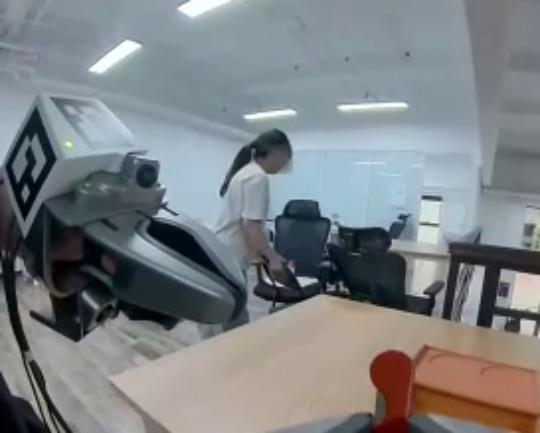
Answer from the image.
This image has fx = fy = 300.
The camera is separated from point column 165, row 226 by 24.2cm.
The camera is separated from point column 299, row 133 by 681.8cm.
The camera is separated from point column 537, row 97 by 334.4cm.
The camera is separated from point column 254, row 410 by 46.3cm.
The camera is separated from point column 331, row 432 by 8.3cm.
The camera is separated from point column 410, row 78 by 448.4cm.
